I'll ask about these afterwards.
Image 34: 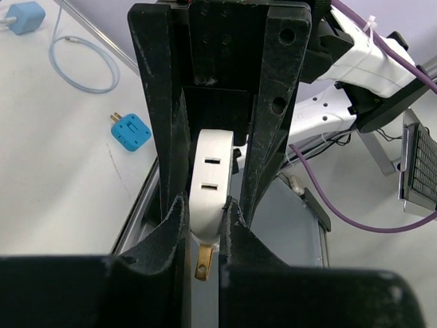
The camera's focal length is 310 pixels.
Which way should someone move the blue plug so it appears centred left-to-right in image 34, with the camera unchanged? right
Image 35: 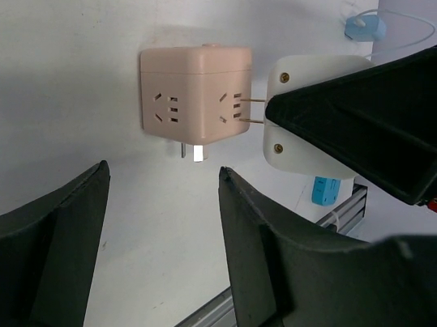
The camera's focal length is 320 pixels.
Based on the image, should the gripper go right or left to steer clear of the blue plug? left
